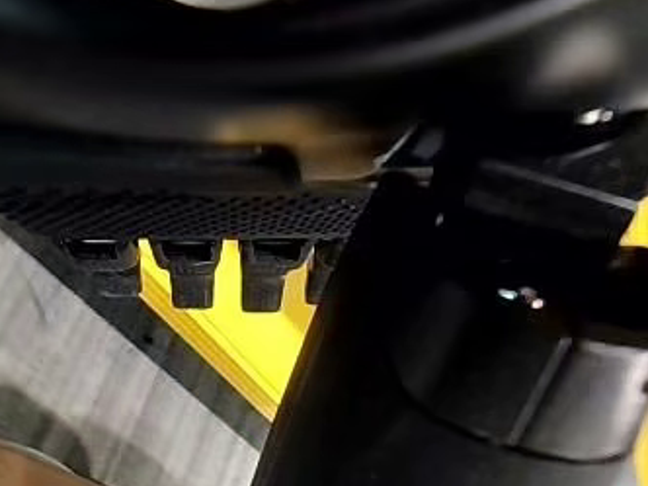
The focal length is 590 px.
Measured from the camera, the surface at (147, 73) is 5.1 cm away.
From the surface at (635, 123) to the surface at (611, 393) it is 2.3 cm.
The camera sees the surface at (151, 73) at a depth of 5.1 cm.
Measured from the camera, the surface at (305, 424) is 6.2 cm away.
